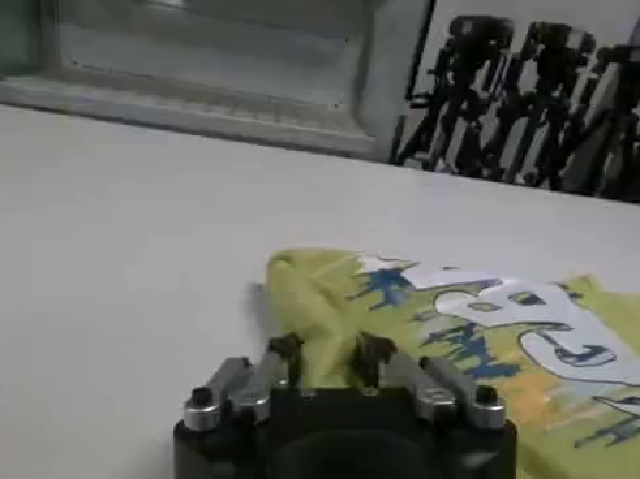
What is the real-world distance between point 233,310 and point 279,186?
0.196 metres

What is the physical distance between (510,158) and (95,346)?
1332 millimetres

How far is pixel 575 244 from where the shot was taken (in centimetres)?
41.7

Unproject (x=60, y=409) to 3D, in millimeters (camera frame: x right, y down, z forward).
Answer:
(-100, 66, 161)

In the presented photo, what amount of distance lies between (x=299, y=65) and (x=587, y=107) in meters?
0.901

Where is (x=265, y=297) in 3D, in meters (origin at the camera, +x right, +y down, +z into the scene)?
(-0.032, 0.034, 0.250)

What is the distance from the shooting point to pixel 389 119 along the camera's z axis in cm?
99.5

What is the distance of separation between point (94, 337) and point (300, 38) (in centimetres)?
125.4

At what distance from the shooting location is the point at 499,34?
1.041 m

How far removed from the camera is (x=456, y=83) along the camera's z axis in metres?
1.159

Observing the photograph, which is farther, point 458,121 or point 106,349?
point 458,121

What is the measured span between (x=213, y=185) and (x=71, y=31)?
114.8 cm

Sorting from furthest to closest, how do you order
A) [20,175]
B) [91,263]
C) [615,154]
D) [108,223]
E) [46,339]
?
1. [615,154]
2. [20,175]
3. [108,223]
4. [91,263]
5. [46,339]

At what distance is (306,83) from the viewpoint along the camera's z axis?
1331 mm

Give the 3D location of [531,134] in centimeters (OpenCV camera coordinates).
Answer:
(62.3, -31.0, 129.2)

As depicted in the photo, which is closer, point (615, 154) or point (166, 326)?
point (166, 326)

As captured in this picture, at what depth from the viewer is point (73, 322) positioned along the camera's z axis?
8.00 inches

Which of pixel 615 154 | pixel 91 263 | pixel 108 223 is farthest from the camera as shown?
pixel 615 154

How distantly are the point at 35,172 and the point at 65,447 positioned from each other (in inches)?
10.80

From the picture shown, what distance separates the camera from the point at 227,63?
1279 millimetres

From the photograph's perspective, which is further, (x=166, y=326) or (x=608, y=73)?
(x=608, y=73)

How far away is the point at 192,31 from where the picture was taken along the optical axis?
1.229 metres

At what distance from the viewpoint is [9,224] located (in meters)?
0.269
